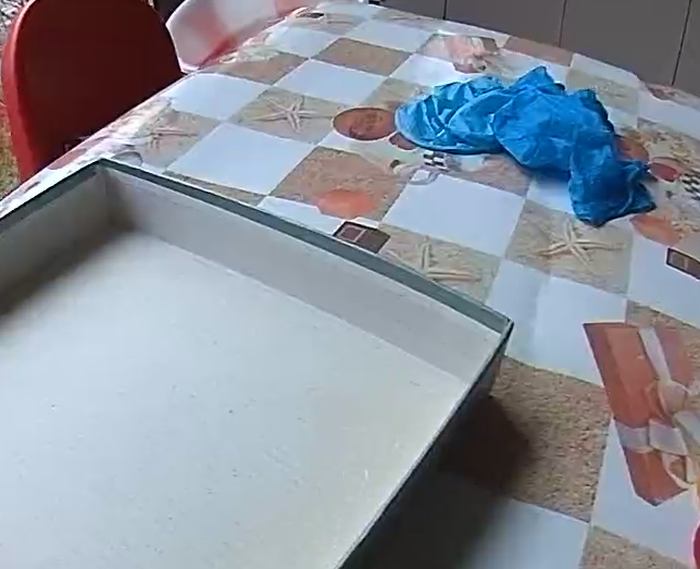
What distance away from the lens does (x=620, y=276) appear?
0.318 metres

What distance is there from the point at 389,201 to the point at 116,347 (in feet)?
0.547

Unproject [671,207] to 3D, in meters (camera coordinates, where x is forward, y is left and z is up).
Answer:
(0.384, -0.199, 0.058)

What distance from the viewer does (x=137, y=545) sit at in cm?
18.6

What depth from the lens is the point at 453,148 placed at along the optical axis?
1.328ft

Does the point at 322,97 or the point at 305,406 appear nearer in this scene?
the point at 305,406

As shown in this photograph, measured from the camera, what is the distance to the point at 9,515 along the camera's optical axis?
189mm

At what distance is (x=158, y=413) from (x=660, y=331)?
0.224 m

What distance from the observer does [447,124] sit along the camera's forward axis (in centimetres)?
41.3

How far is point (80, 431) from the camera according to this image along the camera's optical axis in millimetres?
220

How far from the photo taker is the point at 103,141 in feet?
1.289

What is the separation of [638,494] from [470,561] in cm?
7.2

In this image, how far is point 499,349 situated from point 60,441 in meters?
0.156

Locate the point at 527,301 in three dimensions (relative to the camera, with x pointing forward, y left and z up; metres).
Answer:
(0.296, -0.080, -0.005)

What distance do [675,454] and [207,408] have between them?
0.180m

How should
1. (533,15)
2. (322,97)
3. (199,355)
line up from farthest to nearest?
1. (533,15)
2. (322,97)
3. (199,355)

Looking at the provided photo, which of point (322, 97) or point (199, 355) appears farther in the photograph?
point (322, 97)

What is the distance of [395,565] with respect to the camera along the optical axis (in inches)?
7.53

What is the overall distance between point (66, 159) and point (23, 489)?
24.1cm

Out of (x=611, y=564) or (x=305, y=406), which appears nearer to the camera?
(x=611, y=564)

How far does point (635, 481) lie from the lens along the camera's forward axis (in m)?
0.221

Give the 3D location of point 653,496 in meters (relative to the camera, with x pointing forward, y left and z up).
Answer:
(0.216, -0.112, -0.069)

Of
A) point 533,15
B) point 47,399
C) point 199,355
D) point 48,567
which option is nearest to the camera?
point 48,567
